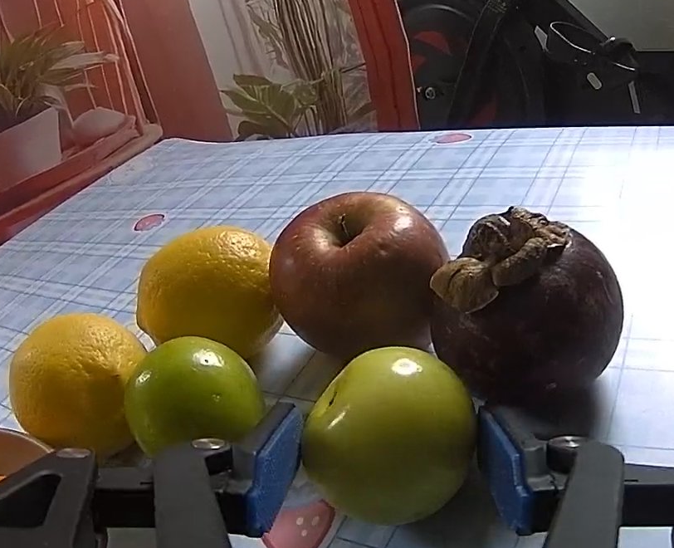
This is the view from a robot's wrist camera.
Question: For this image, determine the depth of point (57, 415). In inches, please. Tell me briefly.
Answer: Point (57, 415) is at a depth of 7.6 inches.

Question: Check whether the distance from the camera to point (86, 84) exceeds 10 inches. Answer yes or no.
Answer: yes

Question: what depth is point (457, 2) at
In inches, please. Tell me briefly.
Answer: The photo places point (457, 2) at a depth of 42.3 inches.

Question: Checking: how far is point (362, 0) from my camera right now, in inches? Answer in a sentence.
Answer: Relative to the camera, point (362, 0) sits at a depth of 41.4 inches.

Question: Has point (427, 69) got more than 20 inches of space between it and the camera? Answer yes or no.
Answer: yes

